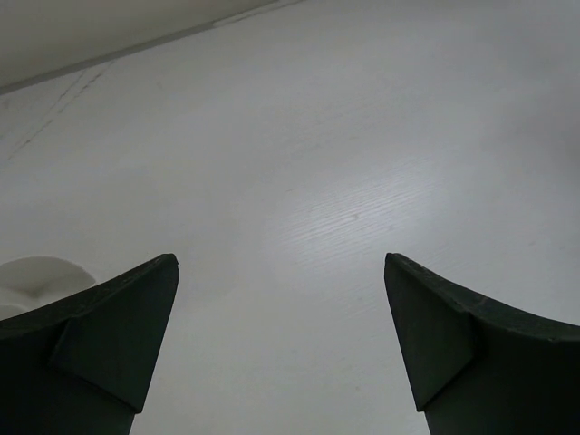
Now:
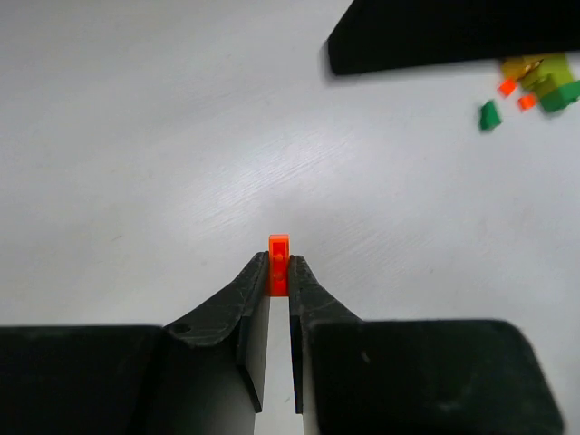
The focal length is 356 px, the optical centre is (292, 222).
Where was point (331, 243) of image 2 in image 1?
[464, 212]
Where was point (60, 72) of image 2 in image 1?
[257, 72]
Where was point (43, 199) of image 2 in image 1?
[241, 158]
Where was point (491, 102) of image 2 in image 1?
out of view
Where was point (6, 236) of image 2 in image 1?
[215, 181]
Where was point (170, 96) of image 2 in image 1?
[335, 91]
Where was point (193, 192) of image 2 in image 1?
[349, 162]
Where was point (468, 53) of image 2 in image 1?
moved
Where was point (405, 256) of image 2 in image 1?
[534, 232]
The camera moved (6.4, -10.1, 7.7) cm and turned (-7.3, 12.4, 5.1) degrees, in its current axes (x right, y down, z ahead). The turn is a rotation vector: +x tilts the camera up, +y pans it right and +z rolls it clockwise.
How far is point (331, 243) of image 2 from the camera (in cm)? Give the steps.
Same point in image 1: (464, 212)
Lens distortion: small
Without the rotation = (464, 212) rotated by (7.3, -12.4, -5.1) degrees = (375, 157)
Shift in y = 157 - 243 = -86 px
Pixels from centre = 157 - 222 = -65 px
Depth = (focal length * move down - pixels from centre * move ahead) / shift = (356 * (-10.1) - (-65) * 7.7) / (-86) = (-3595.6 - (-500.5)) / (-86) = -3095.1 / (-86) = 36.0 cm
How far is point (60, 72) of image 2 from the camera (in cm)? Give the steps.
Same point in image 1: (257, 72)
Lens distortion: small
Without the rotation = (257, 72) rotated by (7.3, -12.4, -5.1) degrees = (154, 13)
Shift in x = 154 - 60 = 94 px
Pixels from centre = 154 - 292 = -138 px
Depth = (focal length * move right - pixels from centre * move ahead) / shift = (356 * 6.4 - (-138) * 7.7) / 94 = (2278.4 - (-1062.6)) / 94 = 3341 / 94 = 35.5 cm
